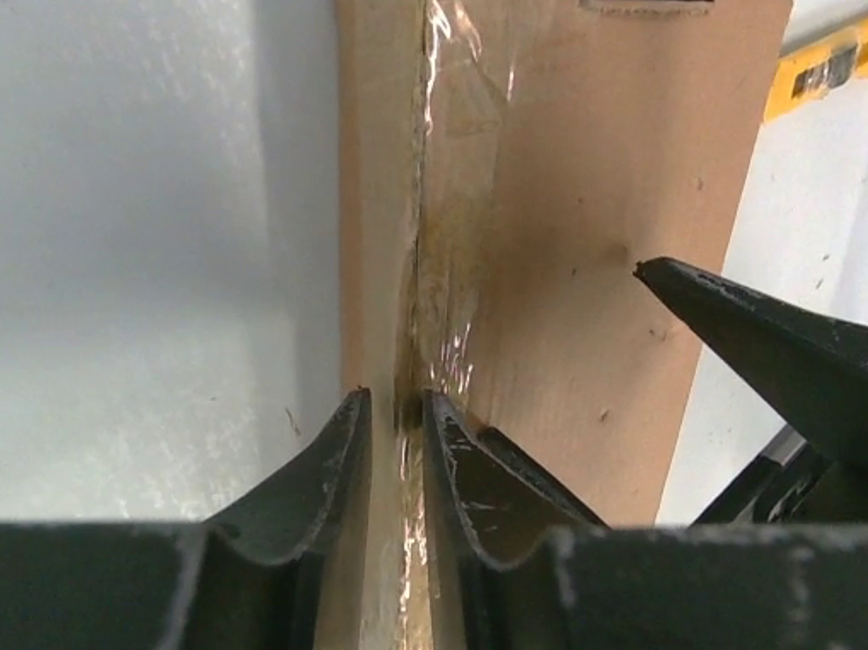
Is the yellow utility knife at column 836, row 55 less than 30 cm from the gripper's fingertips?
Yes.
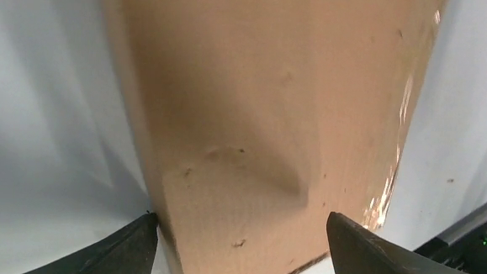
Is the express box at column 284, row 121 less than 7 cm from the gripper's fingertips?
Yes.
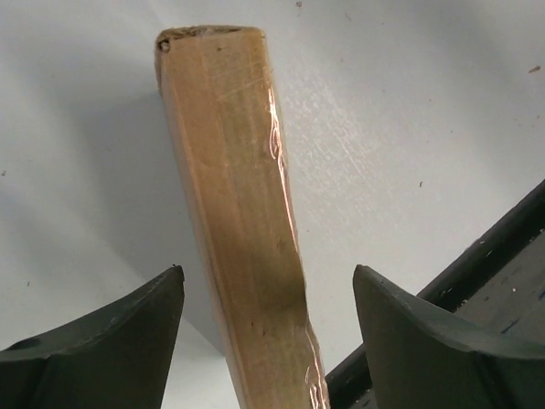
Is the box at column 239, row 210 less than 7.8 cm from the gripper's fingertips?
Yes.
